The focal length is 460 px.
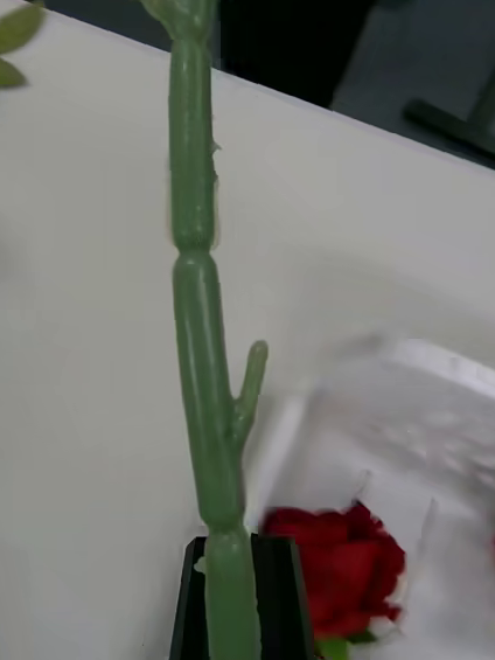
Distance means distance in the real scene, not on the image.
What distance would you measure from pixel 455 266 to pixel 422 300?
0.042 meters

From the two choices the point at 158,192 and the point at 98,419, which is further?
the point at 158,192

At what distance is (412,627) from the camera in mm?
290

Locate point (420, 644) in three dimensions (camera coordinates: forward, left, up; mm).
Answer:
(288, -107, -195)

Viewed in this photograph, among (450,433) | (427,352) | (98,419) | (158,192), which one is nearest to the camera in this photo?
(427,352)

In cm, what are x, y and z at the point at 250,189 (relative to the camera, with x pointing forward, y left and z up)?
(38.4, -0.2, 11.8)

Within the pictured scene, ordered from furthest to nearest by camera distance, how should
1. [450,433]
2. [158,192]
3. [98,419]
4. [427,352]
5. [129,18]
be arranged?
[129,18], [158,192], [98,419], [450,433], [427,352]

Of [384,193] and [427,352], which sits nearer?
[427,352]

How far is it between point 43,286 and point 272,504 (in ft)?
0.772

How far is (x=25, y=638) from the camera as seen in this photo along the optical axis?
28.8 cm

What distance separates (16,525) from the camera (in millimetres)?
306

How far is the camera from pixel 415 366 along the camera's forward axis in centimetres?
22.7

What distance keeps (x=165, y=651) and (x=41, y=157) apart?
1.269 ft

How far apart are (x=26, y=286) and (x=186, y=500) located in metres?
0.204

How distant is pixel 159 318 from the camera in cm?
35.0

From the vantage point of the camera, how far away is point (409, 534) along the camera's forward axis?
30.5 cm

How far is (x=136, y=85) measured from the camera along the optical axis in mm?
410

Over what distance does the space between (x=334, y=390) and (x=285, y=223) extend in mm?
150

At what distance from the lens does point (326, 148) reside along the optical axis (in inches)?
15.63

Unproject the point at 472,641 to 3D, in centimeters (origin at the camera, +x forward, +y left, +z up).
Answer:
(28.9, -13.9, -19.3)

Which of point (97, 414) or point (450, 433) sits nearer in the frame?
point (450, 433)

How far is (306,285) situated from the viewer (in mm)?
361

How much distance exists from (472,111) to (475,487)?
1357 millimetres
